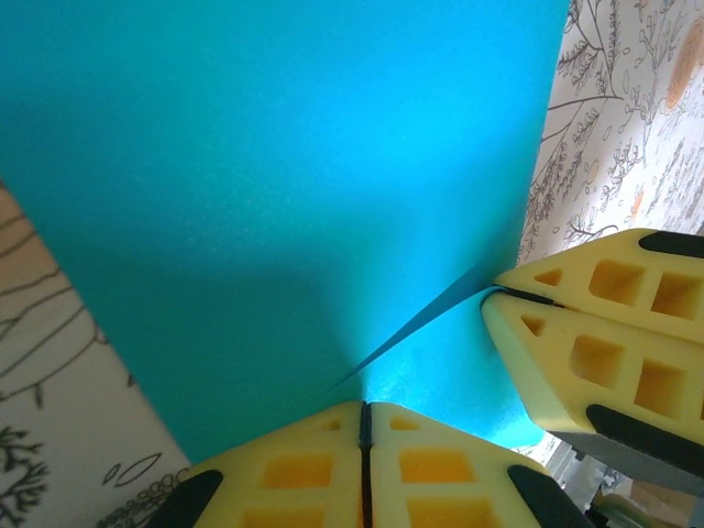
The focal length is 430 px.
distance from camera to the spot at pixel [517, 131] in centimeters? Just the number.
10.1
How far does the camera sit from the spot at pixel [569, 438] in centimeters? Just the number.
10.2
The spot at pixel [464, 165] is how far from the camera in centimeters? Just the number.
9.0
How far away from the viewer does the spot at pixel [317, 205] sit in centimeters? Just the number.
6.5
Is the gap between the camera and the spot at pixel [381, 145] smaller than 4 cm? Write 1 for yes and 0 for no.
0
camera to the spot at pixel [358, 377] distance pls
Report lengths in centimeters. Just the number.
8.8
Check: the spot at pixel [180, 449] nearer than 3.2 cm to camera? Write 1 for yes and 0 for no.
0
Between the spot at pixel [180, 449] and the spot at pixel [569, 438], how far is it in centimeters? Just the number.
8.8
